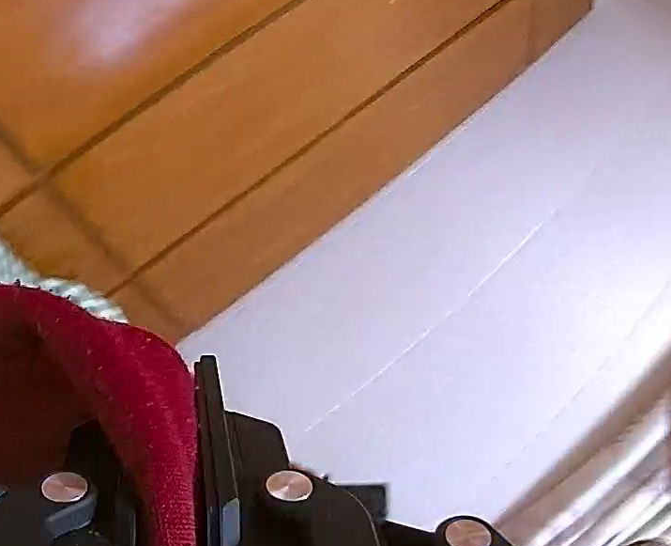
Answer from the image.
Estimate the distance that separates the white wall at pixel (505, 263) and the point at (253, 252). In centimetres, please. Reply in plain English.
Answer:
It comes to 65 centimetres.
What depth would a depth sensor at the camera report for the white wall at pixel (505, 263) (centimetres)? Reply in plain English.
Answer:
I'd say 146 centimetres.
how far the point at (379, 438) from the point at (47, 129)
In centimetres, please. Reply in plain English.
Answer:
It's about 99 centimetres.
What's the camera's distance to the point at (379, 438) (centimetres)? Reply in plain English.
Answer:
133 centimetres.
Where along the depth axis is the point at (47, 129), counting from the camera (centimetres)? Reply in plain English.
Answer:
I'd say 79 centimetres.
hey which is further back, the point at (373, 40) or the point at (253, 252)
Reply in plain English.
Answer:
The point at (253, 252) lies farther out.
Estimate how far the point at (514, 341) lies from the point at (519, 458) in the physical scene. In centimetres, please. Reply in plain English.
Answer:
Roughly 28 centimetres.
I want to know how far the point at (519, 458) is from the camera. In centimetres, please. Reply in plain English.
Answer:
I'd say 126 centimetres.
